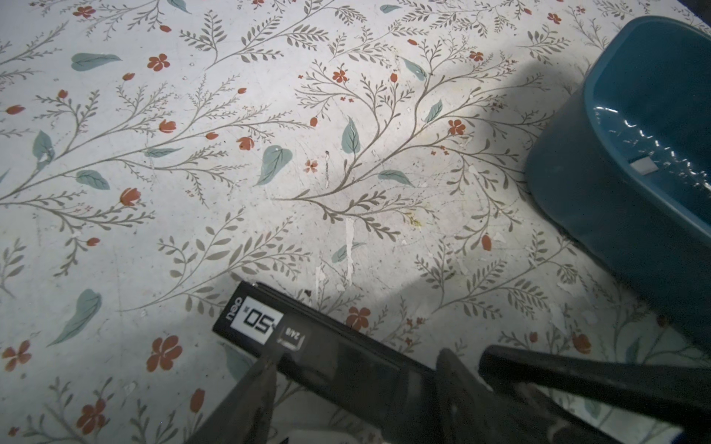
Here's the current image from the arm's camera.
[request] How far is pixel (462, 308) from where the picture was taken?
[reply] Approx. 15.8 cm.
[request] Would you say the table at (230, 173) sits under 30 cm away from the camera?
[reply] Yes.
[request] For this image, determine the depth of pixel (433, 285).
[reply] Approx. 16.1 cm.
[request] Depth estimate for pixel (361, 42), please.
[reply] Approx. 23.1 cm.
